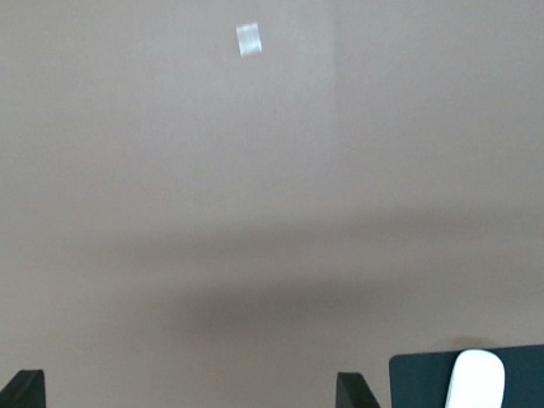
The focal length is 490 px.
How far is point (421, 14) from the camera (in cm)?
52.2
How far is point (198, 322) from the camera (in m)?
0.593
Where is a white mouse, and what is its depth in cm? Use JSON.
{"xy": [477, 379], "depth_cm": 55.4}
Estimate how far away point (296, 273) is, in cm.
57.4
